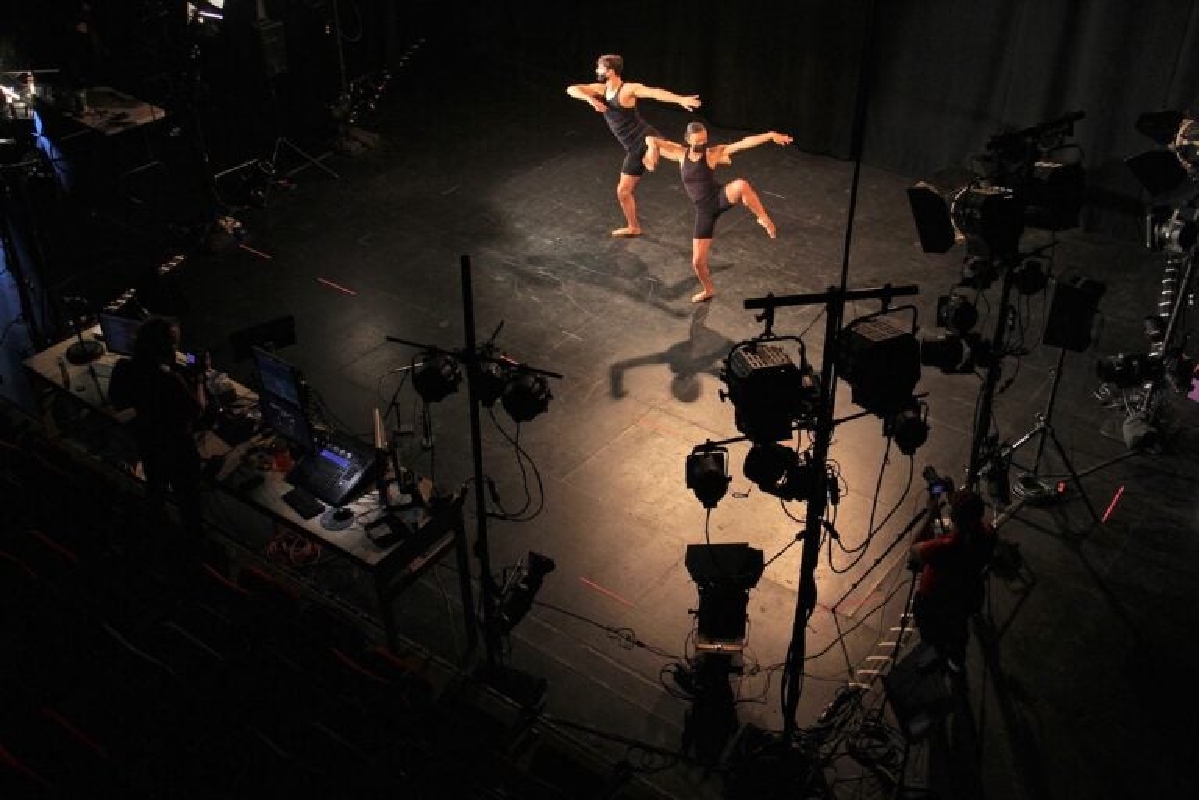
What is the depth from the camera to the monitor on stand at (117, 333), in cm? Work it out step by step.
Edges: (98, 319), (138, 330)
Actual size across the view: about 23.7 cm
Apparent size = sqrt((138 - 98)^2 + (330 - 319)^2) = 41 px
Focal length: about 1220 px
Distance = focal length * actual size / apparent size = 1220 * 23.7 / 41 = 705.2 cm
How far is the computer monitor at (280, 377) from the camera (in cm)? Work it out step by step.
Edges: (255, 348), (297, 406)
Actual size across the view: about 36.5 cm
Apparent size = sqrt((297 - 255)^2 + (406 - 348)^2) = 72 px
Distance = focal length * actual size / apparent size = 1220 * 36.5 / 72 = 618.5 cm
